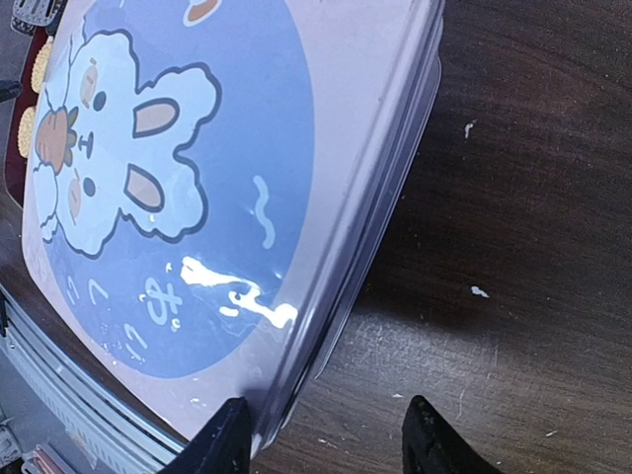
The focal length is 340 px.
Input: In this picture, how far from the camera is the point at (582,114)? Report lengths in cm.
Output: about 10.7 cm
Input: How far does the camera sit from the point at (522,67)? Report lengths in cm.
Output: about 11.3 cm
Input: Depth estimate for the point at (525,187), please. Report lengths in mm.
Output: about 120 mm
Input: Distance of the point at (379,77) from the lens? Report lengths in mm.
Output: about 67 mm
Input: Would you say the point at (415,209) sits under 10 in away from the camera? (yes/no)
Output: yes
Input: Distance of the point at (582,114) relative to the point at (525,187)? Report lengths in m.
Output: about 0.044 m
